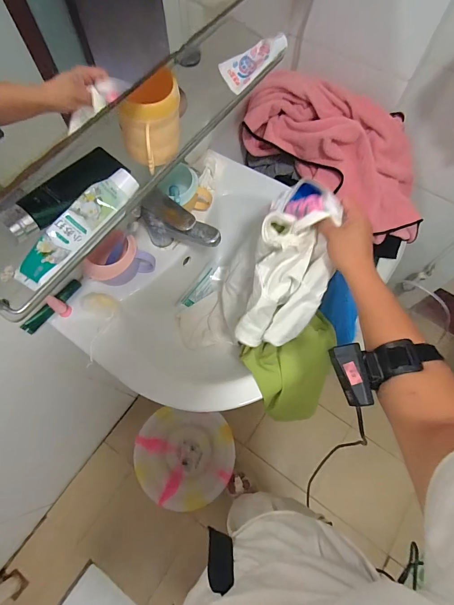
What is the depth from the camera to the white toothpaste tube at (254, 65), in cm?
50.8
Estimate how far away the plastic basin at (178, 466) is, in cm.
113.6
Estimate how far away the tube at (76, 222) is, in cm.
38.8
